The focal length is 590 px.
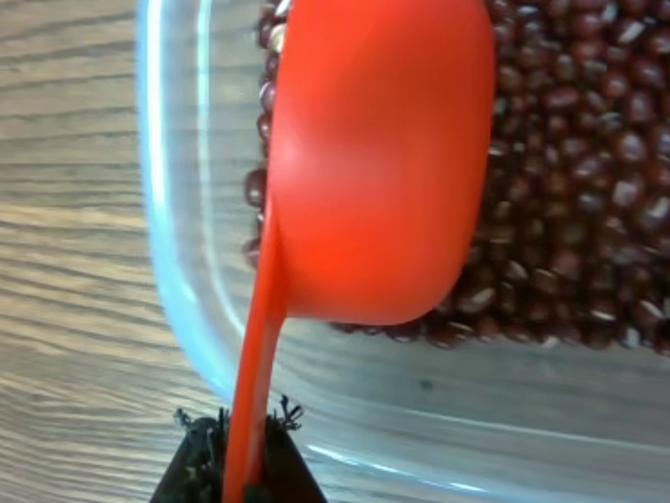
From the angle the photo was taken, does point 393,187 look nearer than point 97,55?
Yes

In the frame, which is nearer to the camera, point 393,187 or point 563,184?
point 393,187

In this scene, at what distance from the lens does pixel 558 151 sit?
0.133 meters

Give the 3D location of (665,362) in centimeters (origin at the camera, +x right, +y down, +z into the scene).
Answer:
(8.5, 2.9, 16.7)

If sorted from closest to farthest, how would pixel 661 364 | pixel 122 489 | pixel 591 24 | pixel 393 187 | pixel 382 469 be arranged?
pixel 393 187 < pixel 591 24 < pixel 661 364 < pixel 382 469 < pixel 122 489

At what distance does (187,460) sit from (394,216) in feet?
0.161

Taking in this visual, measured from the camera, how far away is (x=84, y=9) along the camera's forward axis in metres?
0.170

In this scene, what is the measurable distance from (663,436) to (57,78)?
0.671 ft

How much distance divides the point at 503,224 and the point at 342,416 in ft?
0.277

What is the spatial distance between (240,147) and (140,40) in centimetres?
4.5

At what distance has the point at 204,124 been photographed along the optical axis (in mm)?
171

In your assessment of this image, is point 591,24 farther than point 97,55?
No

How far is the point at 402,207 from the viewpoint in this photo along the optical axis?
0.321 feet

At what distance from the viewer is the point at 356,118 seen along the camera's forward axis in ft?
0.313

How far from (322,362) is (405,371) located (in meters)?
0.025

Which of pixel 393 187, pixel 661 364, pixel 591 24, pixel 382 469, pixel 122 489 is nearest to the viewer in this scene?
pixel 393 187

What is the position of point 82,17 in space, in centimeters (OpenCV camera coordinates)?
(-7.8, -7.2, 17.0)

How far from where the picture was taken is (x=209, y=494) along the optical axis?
6.7 centimetres

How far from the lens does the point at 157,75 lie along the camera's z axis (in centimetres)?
16.7

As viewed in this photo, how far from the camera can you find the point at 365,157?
96 mm

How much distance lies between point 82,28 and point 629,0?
14.5 cm

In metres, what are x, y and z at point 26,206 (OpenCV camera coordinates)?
(-0.106, -0.016, 0.190)

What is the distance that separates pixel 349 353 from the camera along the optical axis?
182mm
